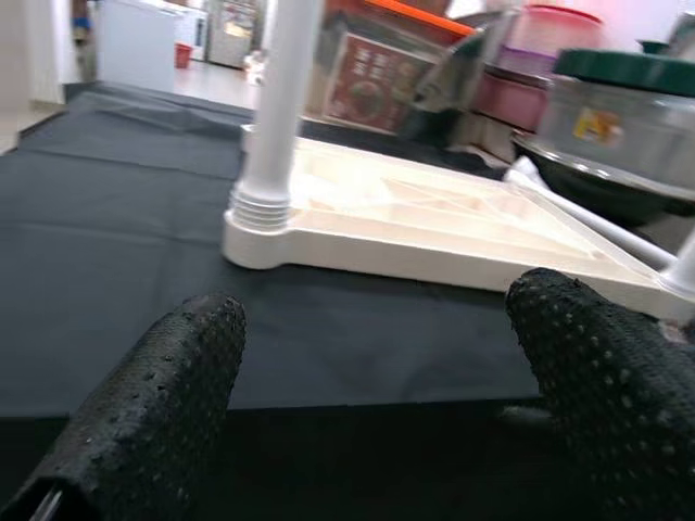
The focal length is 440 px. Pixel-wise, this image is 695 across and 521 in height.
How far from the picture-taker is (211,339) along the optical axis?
0.080m

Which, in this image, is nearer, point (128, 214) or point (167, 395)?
point (167, 395)

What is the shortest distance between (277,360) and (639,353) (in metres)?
0.227

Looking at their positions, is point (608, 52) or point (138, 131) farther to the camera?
point (608, 52)

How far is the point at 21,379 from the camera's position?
8.24 inches

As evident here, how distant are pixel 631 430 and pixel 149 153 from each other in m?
0.577

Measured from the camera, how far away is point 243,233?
353mm

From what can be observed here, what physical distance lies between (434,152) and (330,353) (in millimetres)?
842

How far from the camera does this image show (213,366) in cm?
7.9

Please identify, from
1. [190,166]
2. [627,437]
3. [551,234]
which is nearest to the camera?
[627,437]

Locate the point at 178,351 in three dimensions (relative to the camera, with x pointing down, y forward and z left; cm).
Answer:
(1.4, 7.1, 2.8)

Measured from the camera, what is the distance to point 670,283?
0.513m

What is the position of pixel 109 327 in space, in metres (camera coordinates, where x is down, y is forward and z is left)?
(0.036, 0.254, 0.142)

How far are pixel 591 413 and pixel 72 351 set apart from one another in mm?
247

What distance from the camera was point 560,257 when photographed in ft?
1.678

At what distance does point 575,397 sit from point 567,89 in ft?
3.319

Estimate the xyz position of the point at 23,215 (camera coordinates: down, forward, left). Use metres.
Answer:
(-0.039, 0.339, 0.257)

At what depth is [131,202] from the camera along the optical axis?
0.411 meters

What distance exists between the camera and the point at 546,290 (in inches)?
3.54

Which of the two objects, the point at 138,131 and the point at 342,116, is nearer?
the point at 138,131

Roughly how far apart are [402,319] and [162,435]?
296 millimetres

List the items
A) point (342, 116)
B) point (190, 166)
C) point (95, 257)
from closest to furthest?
point (95, 257), point (190, 166), point (342, 116)

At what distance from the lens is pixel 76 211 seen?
1.207ft
